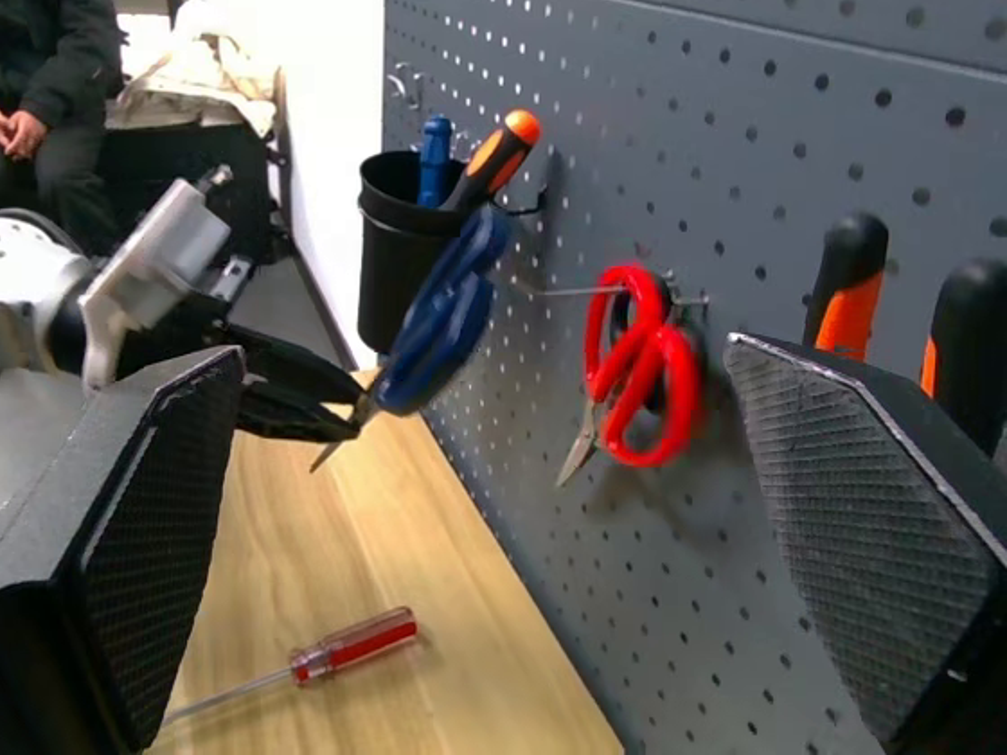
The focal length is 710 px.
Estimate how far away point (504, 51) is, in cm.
43.7
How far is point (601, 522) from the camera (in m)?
0.426
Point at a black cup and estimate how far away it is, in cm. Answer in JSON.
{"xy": [409, 234], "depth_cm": 42.1}
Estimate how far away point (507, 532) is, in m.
0.544
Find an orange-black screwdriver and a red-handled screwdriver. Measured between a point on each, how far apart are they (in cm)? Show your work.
Orange-black screwdriver: at (497, 160), depth ≈ 40.9 cm
Red-handled screwdriver: at (382, 633), depth ≈ 44.4 cm
Gap in the image plane ≈ 29.7 cm
Depth gap = 44.4 - 40.9 = 3.5 cm
Distance = √(gap in the image plane² + depth gap²) = √(29.7² + 3.5²) = 29.9 cm
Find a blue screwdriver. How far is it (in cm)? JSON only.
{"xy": [437, 130], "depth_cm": 44.2}
